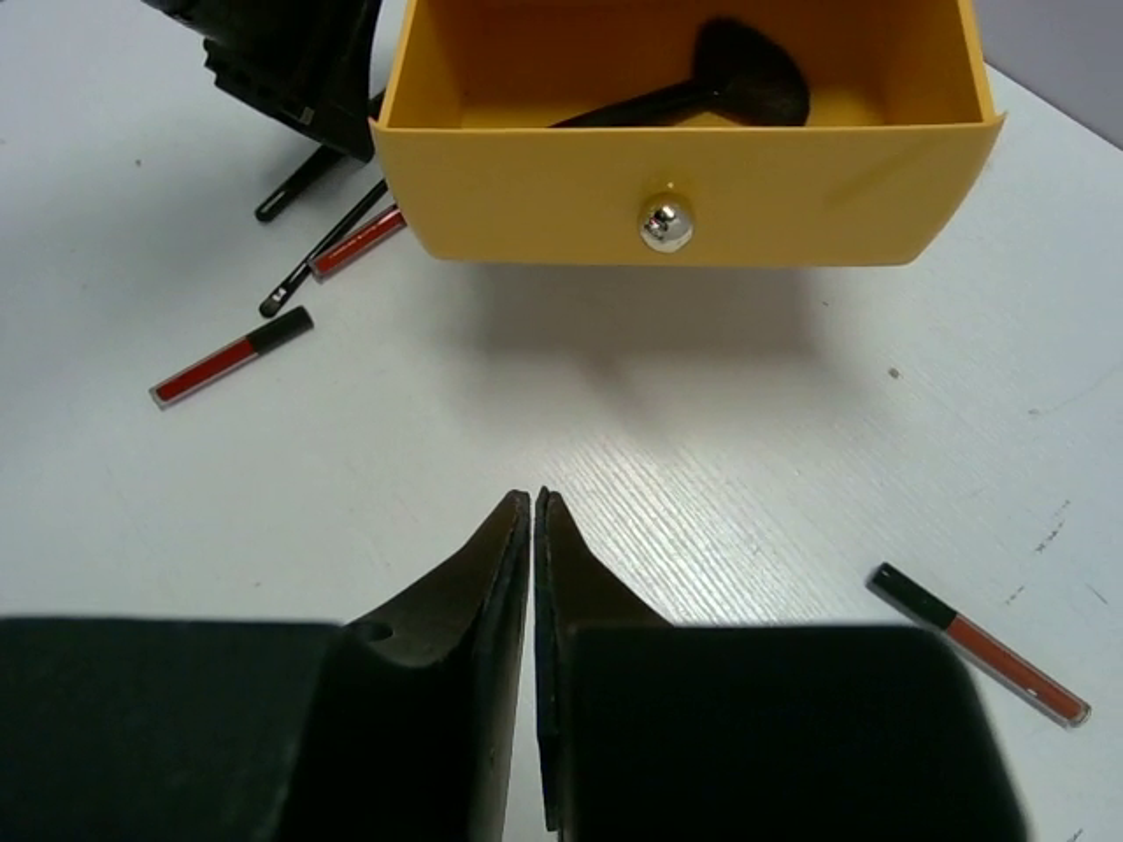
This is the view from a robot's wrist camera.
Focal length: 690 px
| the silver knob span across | 2.0 centimeters |
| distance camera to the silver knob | 26.4 centimeters |
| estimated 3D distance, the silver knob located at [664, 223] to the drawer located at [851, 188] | 7.0 centimeters |
